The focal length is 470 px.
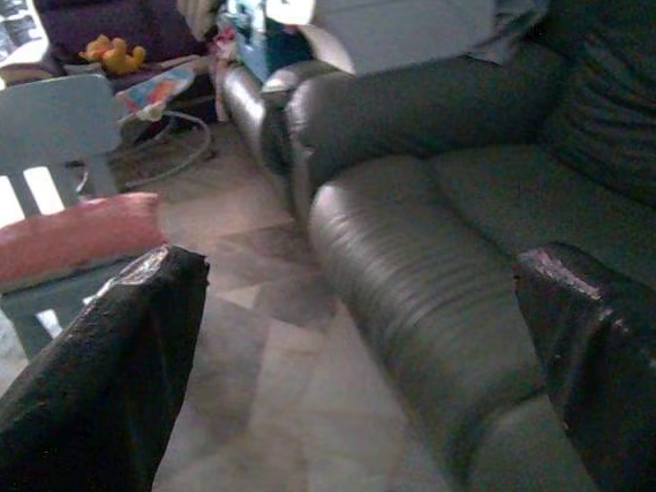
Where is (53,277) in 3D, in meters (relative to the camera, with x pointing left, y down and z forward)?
(0.583, 0.066, 1.007)

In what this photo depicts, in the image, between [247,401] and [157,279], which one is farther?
[247,401]

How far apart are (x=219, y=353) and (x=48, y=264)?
44.2 cm

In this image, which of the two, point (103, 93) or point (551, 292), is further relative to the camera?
point (103, 93)

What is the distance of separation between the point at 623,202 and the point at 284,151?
32.62 inches

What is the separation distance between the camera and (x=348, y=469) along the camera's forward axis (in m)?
0.903

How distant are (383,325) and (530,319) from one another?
551mm

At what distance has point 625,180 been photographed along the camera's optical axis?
81.9cm

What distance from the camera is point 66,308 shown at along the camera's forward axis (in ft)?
3.382

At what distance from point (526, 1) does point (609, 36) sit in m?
0.226

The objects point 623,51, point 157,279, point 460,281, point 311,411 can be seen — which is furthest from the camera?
point 311,411

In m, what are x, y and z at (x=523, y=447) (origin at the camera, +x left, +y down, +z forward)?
(-0.176, 0.181, 0.427)

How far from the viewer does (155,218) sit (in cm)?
114.5

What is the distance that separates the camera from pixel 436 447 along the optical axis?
0.540 metres

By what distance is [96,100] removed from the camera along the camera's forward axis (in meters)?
1.121

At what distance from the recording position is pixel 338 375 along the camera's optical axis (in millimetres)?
1086

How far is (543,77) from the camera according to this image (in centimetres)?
96.8
